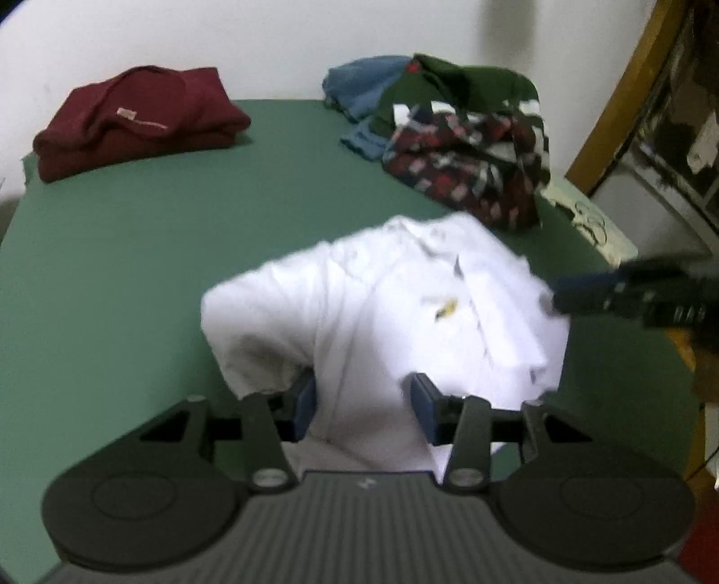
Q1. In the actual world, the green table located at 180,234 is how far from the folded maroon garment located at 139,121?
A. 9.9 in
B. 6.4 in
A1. B. 6.4 in

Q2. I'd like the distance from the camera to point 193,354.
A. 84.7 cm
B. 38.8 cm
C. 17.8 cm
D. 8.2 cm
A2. C. 17.8 cm

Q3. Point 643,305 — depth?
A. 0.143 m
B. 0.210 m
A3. A. 0.143 m

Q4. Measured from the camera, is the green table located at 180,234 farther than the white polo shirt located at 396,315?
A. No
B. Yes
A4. B. Yes

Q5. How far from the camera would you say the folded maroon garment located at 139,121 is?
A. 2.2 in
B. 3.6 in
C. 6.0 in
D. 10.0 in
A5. D. 10.0 in

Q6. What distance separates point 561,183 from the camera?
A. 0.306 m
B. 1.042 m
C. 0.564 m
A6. B. 1.042 m

